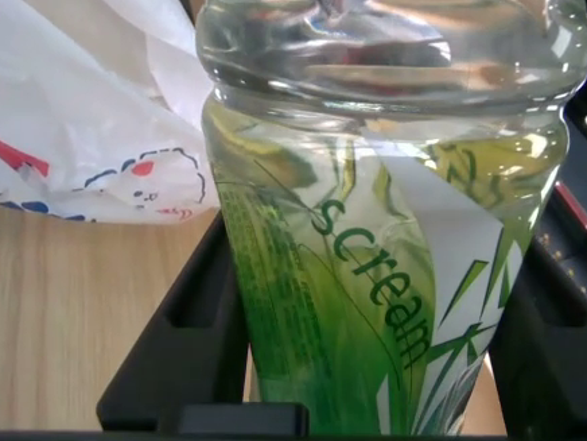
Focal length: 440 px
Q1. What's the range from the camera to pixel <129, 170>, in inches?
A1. 9 inches.

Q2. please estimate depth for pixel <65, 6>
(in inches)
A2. 10 inches.

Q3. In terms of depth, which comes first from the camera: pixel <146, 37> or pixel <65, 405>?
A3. Pixel <65, 405>.

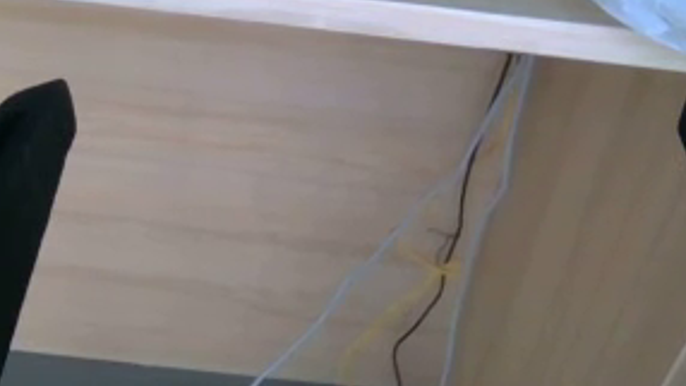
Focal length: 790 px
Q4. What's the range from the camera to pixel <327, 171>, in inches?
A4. 40 inches.

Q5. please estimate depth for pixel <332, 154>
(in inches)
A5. 39 inches.

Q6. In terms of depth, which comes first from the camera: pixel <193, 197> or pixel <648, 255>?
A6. Pixel <648, 255>.

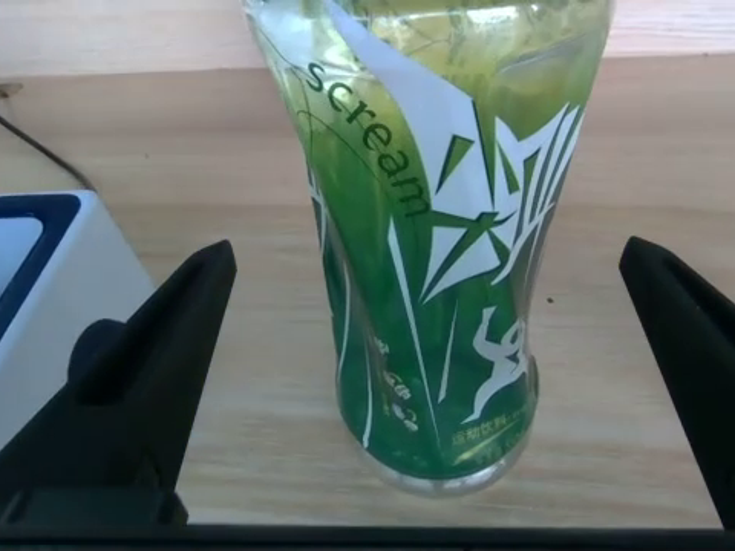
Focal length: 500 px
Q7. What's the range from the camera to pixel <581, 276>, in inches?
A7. 9 inches.

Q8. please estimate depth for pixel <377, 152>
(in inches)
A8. 3 inches.

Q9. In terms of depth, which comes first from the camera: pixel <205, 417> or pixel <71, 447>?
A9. Pixel <71, 447>.

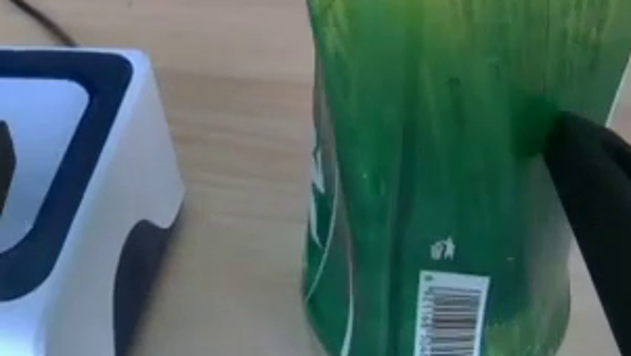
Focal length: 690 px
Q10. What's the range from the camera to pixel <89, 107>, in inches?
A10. 8 inches.

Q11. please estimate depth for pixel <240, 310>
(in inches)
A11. 9 inches.

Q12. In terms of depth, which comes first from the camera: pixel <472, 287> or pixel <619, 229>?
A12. Pixel <619, 229>.

